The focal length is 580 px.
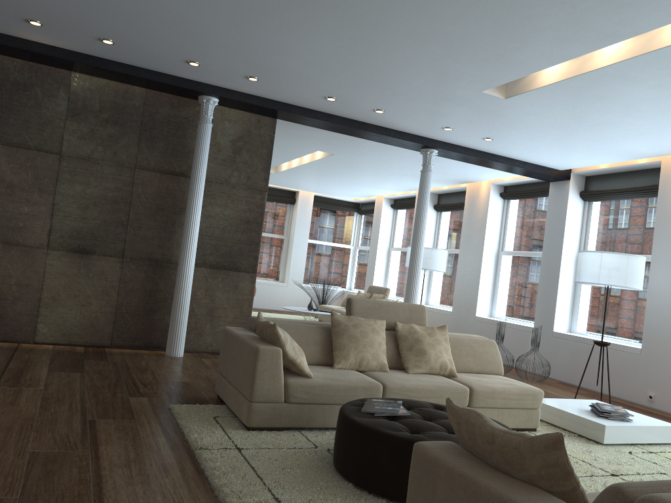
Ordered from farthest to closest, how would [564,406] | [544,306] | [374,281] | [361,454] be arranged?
[374,281], [544,306], [564,406], [361,454]

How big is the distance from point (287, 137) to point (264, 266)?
642 centimetres

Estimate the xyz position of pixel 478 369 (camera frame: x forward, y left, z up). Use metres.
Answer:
(5.26, -1.30, -1.07)

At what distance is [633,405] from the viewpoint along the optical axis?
692 centimetres

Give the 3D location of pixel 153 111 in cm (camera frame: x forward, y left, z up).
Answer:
(650, 204, 157)

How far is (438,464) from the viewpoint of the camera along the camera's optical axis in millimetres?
1926

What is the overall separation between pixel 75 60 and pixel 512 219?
721 centimetres

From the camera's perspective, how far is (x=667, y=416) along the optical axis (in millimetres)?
6505

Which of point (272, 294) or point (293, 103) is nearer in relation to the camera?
point (293, 103)

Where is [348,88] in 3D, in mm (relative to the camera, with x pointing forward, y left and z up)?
(5874, -136, 1646)

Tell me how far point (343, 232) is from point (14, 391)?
455 inches

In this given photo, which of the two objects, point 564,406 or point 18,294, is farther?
point 18,294

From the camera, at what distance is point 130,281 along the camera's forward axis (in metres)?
6.44

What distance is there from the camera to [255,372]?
153 inches

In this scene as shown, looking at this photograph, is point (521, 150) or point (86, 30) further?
point (521, 150)

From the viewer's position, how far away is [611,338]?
25.9 feet

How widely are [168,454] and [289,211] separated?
458 inches

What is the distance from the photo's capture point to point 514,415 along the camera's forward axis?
188 inches

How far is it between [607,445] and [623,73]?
2996 mm

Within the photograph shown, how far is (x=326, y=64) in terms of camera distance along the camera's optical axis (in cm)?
526

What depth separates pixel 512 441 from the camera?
1.77 meters

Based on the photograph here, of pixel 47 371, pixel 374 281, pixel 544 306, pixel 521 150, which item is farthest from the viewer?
pixel 374 281

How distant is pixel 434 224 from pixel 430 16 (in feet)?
27.0
